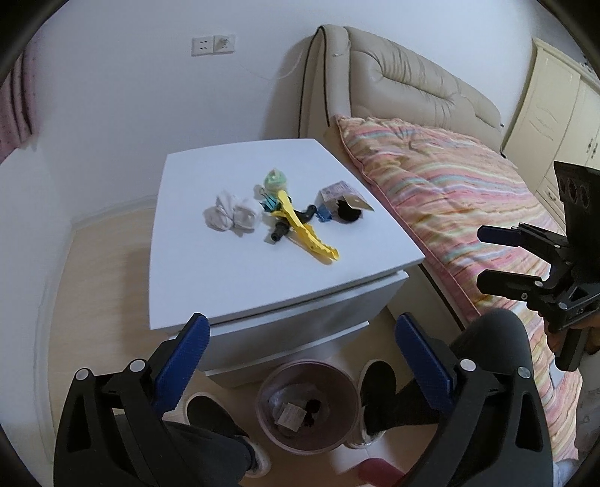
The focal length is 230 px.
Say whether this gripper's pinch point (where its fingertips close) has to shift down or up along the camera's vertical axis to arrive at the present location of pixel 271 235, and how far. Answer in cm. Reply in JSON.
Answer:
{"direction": "up", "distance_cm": 5.6}

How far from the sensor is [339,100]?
0.706 metres

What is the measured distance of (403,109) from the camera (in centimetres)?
74.2

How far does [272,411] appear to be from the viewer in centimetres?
49.1

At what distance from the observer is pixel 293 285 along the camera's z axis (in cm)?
23.8

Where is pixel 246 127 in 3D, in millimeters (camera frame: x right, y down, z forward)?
(-255, -567, 905)

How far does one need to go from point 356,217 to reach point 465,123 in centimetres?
119.9

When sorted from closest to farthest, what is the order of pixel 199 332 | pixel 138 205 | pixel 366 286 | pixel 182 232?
1. pixel 199 332
2. pixel 182 232
3. pixel 366 286
4. pixel 138 205

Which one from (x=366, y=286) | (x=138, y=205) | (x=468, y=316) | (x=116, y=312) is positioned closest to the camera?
(x=366, y=286)

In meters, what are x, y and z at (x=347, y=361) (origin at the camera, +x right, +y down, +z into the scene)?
(0.136, 0.330, 0.644)

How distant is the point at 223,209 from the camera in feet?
0.854

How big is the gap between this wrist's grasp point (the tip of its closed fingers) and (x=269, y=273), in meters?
0.119

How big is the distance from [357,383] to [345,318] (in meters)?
0.383

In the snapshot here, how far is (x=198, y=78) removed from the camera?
0.649m

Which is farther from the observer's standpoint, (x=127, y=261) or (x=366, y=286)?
(x=127, y=261)

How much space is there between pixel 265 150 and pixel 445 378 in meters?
0.478

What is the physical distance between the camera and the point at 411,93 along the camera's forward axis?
731mm

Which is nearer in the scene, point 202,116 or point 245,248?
point 245,248

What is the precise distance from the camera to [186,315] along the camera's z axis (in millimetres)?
197

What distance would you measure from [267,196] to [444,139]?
87.2 centimetres

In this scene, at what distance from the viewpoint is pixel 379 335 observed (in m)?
0.711

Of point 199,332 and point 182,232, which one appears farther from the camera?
point 182,232

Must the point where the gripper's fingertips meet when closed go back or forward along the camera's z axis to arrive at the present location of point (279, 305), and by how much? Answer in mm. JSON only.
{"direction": "forward", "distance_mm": 99}

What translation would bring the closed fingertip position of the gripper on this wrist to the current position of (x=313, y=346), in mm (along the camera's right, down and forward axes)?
(21, 143, 289)

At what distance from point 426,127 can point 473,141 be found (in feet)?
1.489

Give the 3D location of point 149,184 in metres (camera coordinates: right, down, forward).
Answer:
(-0.736, -0.333, 0.896)

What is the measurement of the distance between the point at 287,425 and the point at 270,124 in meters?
1.133
